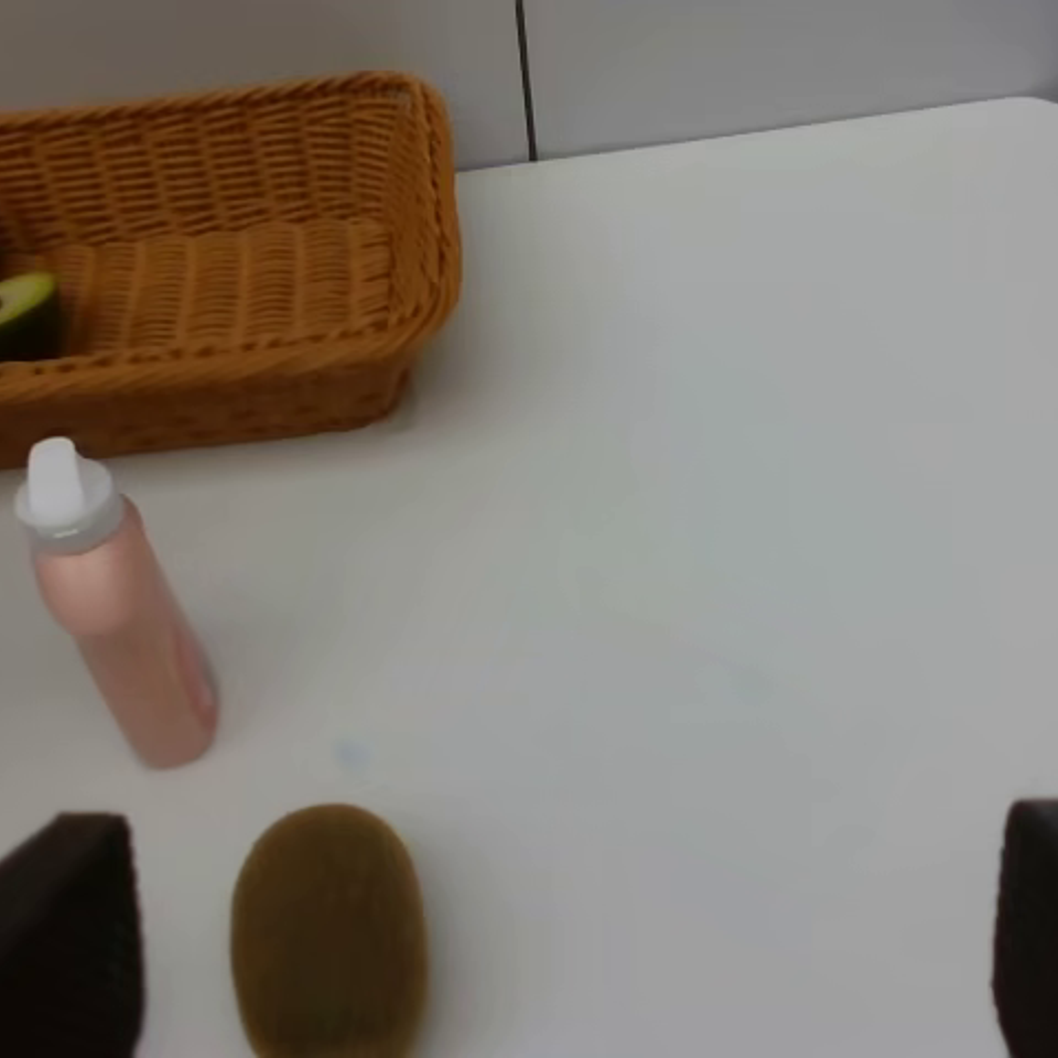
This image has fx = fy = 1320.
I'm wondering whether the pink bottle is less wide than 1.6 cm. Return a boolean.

False

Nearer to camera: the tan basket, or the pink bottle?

The pink bottle.

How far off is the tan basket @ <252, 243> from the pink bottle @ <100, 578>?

About 29.7 cm.

